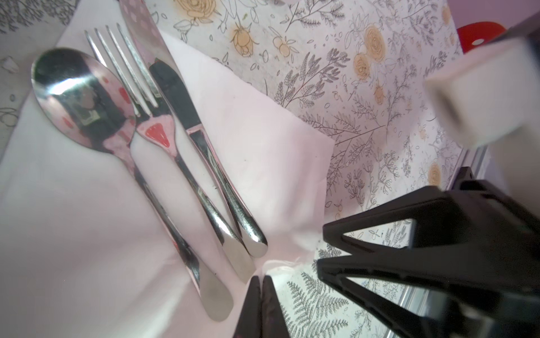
- closest to lens, pixel x=395, y=140 or pixel x=52, y=193: pixel x=52, y=193
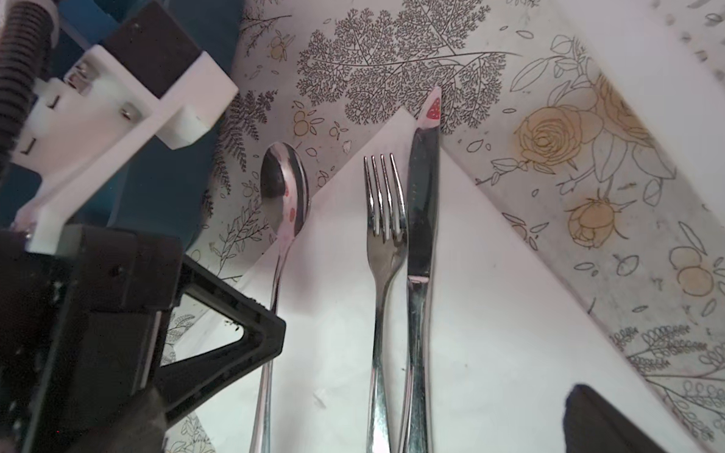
- closest to lens, pixel x=652, y=91 or pixel x=435, y=279: pixel x=652, y=91
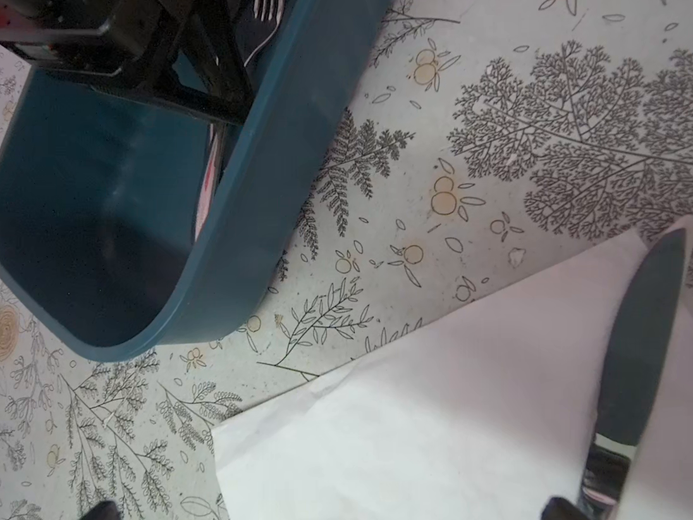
- closest to lens, pixel x=445, y=40 or pixel x=557, y=435: pixel x=557, y=435
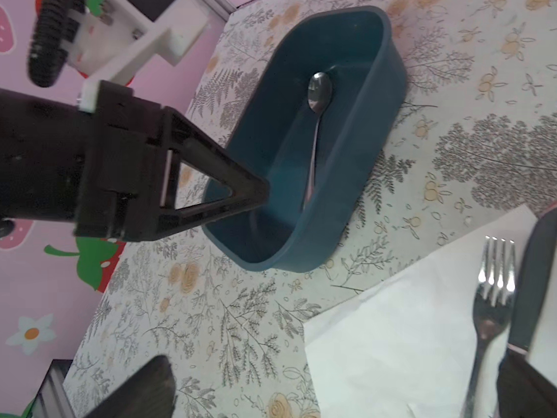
- closest to lens, pixel x=354, y=286 or pixel x=373, y=401: pixel x=373, y=401
